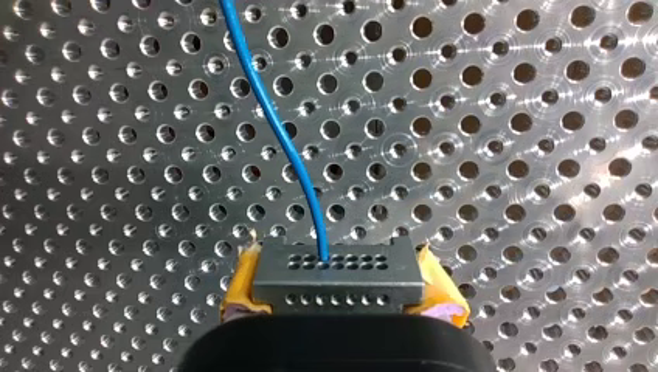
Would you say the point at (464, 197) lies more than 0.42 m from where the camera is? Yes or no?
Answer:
No.
